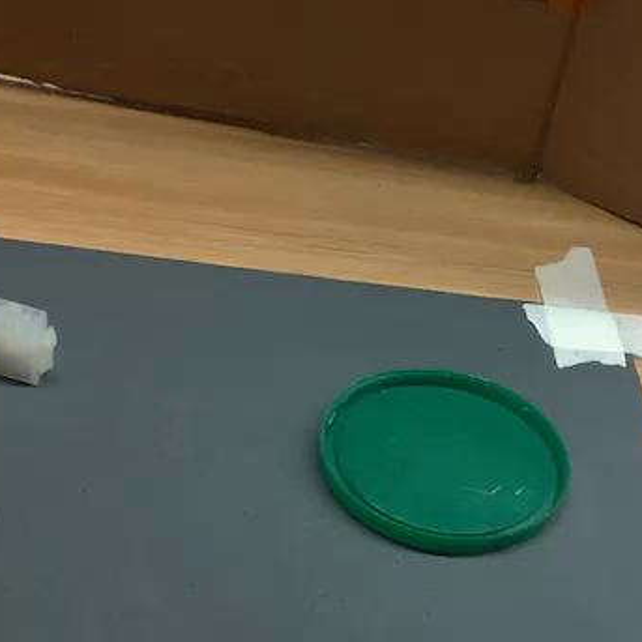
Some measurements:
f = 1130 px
distance between the green lid seen at column 446, row 459 and the white terminal seen at column 12, row 339 ... 6 inches
width of the green lid ... 4 inches
the white terminal camera range ... 15 inches
